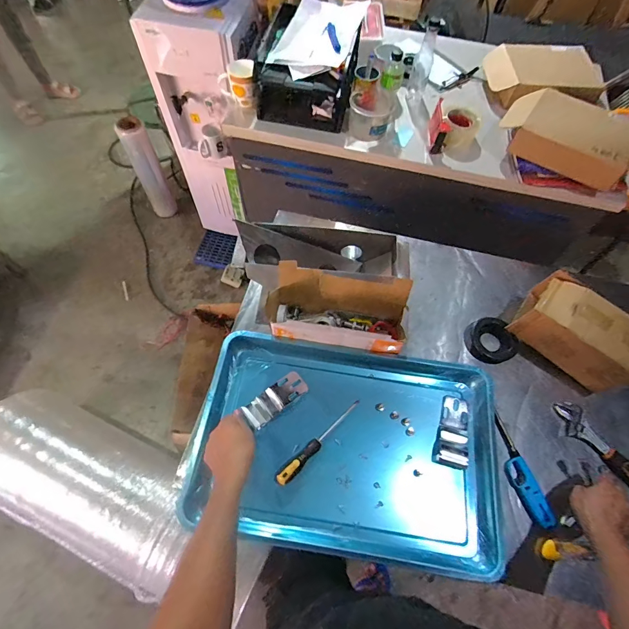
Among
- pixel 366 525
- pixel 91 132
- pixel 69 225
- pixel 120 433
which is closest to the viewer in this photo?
pixel 366 525

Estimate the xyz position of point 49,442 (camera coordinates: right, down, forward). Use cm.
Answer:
(-84.5, 40.8, 114.7)

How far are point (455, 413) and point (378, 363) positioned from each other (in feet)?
0.641

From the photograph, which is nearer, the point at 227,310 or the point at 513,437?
the point at 513,437

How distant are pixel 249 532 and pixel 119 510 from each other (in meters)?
0.644

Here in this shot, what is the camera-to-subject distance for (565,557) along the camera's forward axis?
2.240 feet

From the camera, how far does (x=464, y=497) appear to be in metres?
0.710

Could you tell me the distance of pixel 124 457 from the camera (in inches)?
46.25

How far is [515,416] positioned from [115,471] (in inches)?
45.14

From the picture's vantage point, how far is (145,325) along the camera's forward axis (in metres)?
1.659

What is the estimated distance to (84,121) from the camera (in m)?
2.146

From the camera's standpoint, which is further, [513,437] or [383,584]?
[383,584]

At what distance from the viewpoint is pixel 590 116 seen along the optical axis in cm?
89.9

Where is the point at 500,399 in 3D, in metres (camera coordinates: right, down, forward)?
(0.413, 0.190, 0.799)

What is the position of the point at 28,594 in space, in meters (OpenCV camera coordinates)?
(-0.961, 0.939, 1.207)

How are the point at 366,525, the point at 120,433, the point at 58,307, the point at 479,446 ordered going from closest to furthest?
the point at 366,525 → the point at 479,446 → the point at 120,433 → the point at 58,307

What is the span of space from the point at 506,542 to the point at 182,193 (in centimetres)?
195.6

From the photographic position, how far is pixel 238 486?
557mm

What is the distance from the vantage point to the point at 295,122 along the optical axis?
3.435 feet

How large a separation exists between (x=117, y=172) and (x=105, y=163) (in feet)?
0.367

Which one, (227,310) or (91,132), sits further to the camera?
(91,132)

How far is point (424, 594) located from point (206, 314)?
1.237 metres

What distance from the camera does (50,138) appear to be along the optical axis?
2.111 m
